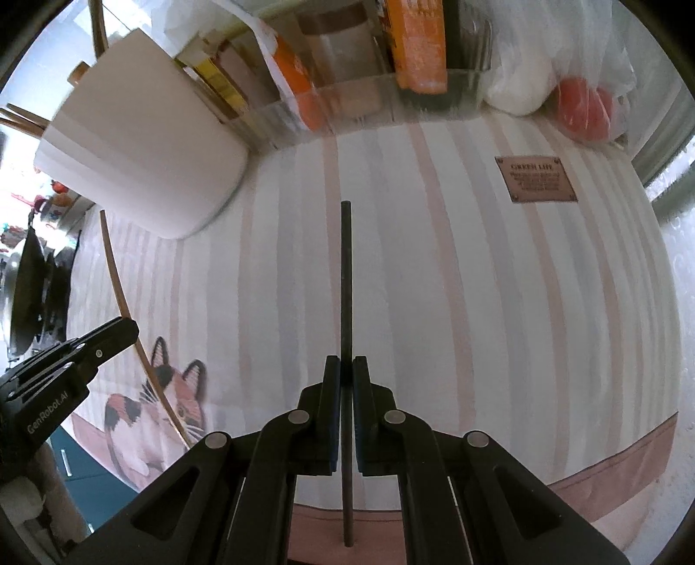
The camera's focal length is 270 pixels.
1. Is it point x=206, y=244 or point x=535, y=282 that's closer to the camera? Tell me briefly.
Point x=206, y=244 and point x=535, y=282 differ in depth, and the closer of them is point x=535, y=282.
2. Work out how far point x=433, y=170 is from point x=535, y=282. Tell me briefly.
The estimated distance from point x=535, y=282 to point x=433, y=170 is 12.5 cm.
3. Point x=261, y=129 and point x=413, y=119: distance? Tell me briefly.
Measured in 3D, the distance from point x=261, y=129 to point x=413, y=119 is 15.1 cm.
4. Checking: how far is point x=413, y=119 from my camera right now? Tell me briefly.
From the lens, point x=413, y=119 is about 21.5 cm away.
5. what depth is point x=261, y=129 at
Tell me briefly.
From the lens, point x=261, y=129 is about 22.1 cm away.
